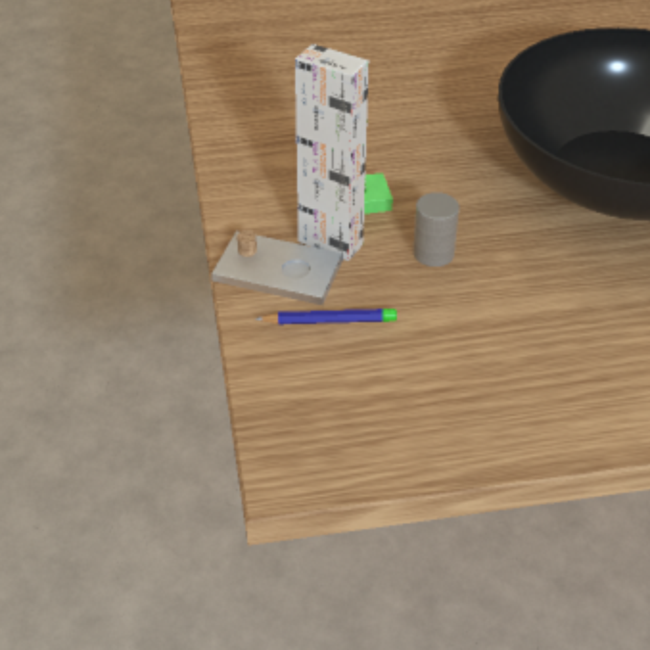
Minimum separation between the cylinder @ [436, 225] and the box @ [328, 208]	4 cm
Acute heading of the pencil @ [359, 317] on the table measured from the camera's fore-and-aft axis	87°
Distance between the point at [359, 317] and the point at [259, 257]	11 cm
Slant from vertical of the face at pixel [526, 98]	34°
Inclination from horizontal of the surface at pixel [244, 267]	0°
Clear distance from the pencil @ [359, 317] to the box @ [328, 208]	7 cm
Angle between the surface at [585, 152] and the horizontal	0°
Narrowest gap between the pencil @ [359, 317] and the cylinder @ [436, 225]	7 cm
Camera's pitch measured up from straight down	45°
